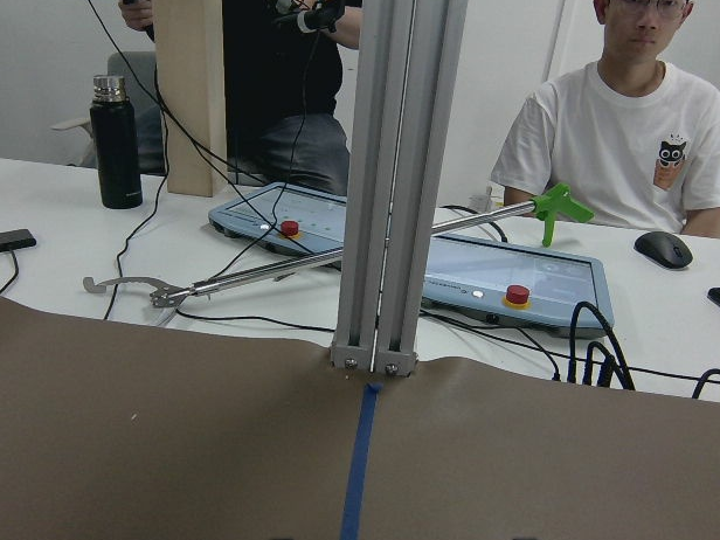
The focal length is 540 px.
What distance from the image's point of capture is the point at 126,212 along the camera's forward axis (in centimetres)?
95.8

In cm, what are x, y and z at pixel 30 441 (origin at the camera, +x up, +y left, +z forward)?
(-11.1, 21.3, 34.7)

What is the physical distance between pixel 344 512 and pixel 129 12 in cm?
121.5

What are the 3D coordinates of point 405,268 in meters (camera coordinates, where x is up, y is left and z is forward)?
(0.001, -0.033, 0.395)

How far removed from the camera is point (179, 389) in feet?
1.325

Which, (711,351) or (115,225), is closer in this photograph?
(711,351)

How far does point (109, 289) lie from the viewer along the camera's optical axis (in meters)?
0.722

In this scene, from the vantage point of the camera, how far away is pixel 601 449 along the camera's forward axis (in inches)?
15.24

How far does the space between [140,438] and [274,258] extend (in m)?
0.499

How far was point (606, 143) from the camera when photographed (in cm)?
126.9

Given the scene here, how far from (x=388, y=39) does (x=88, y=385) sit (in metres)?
0.323

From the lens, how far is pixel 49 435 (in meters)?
0.353

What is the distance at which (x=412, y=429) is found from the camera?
1.272ft

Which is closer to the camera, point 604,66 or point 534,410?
point 534,410

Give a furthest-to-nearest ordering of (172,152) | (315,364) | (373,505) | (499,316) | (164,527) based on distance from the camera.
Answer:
(172,152), (499,316), (315,364), (373,505), (164,527)

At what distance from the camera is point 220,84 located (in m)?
1.021

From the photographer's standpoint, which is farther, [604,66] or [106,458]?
[604,66]

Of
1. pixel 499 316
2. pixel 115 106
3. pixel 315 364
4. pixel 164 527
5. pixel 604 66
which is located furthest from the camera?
pixel 604 66

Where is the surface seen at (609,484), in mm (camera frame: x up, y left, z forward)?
(-142, -165, 359)

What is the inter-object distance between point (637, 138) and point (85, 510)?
4.312 ft

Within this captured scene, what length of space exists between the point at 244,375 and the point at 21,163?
3.297ft

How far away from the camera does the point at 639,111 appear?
124.4 centimetres

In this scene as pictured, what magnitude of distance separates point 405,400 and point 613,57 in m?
1.143
